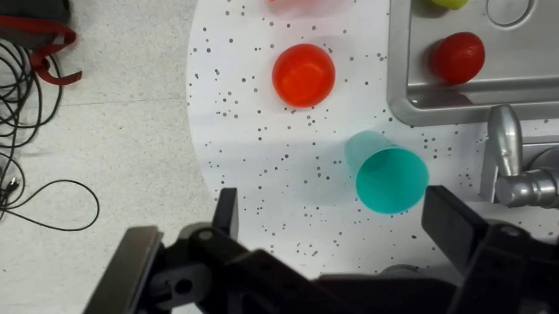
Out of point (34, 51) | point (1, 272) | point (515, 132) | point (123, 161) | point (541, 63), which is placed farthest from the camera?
point (1, 272)

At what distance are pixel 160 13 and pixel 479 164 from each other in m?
0.737

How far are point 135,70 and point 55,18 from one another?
0.597 feet

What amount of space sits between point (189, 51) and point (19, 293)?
1134 millimetres

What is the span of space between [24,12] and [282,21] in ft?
2.115

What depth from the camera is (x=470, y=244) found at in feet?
0.391

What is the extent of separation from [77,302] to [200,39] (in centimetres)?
106.6

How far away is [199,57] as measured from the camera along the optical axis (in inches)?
10.70

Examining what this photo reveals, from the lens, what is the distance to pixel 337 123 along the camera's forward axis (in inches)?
11.17

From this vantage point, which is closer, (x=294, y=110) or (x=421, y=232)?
(x=294, y=110)

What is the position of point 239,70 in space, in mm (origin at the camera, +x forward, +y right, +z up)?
(274, -32, 69)

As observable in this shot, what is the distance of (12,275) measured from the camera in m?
0.993

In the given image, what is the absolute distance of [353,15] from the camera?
10.22 inches

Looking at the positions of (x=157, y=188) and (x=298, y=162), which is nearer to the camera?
(x=298, y=162)

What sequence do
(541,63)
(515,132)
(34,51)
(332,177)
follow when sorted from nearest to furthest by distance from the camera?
1. (515,132)
2. (332,177)
3. (541,63)
4. (34,51)

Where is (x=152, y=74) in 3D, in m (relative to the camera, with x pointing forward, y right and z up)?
(0.818, -0.304, 0.198)

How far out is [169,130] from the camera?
85.5 centimetres

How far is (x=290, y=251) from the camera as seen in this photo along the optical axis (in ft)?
1.041

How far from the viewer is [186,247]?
11.3 cm

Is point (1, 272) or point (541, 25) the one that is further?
point (1, 272)

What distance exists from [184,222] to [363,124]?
0.747 m

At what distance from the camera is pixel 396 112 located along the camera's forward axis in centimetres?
27.7

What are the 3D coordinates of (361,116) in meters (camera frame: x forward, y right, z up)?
(0.282, 0.067, 0.033)
